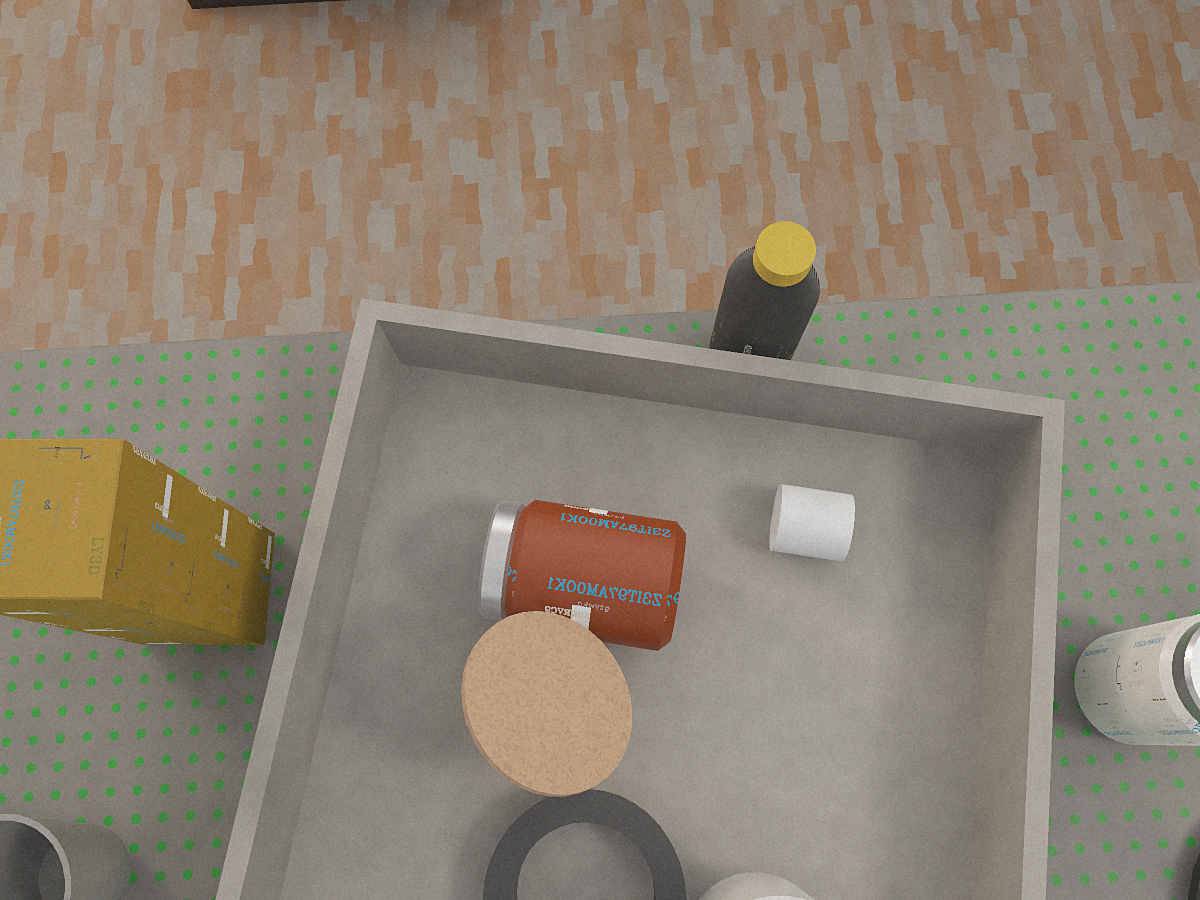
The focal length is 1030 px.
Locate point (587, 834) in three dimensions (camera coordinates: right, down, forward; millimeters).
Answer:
(-7, 216, 577)

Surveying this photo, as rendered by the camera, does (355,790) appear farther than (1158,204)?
No

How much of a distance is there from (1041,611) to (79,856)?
0.505 m

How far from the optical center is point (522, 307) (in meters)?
1.662

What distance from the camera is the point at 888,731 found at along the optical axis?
23.24 inches

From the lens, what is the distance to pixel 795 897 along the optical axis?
48.3 cm

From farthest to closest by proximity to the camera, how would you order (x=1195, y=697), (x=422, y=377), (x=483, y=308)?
(x=483, y=308), (x=422, y=377), (x=1195, y=697)

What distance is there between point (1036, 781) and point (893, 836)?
0.096 m

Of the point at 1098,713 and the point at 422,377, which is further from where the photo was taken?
the point at 422,377

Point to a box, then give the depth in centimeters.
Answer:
(126, 547), 43.6 centimeters

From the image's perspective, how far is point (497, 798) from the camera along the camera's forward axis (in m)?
0.582

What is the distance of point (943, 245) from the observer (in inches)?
66.31

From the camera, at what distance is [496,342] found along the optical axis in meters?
0.591

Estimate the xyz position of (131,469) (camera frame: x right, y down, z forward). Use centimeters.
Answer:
(-20.1, 0.8, 44.0)

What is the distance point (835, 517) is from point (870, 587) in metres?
0.059

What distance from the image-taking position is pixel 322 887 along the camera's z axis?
0.571 metres

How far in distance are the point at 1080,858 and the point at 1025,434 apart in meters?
0.239

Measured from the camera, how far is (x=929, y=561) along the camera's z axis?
61.7 cm

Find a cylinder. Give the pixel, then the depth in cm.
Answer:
(812, 522), 58.4 cm
